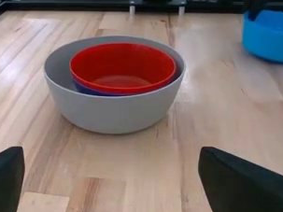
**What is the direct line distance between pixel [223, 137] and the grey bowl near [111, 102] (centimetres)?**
13.1

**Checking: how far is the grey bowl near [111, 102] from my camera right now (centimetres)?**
28.9

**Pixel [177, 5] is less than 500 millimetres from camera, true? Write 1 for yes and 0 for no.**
0

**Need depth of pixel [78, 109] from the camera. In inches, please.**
11.7

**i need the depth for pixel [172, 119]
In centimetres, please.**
36.3

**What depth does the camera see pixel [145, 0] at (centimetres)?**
69.9

